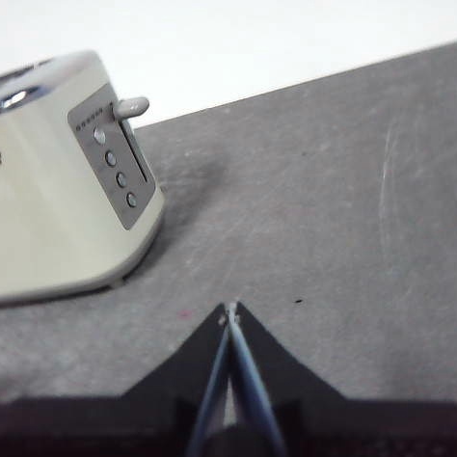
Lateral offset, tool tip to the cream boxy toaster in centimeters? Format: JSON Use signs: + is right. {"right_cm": -14.7}
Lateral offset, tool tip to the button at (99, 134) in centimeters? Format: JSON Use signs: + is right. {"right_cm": -10.9}
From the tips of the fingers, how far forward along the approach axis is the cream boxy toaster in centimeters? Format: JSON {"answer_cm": 21.8}
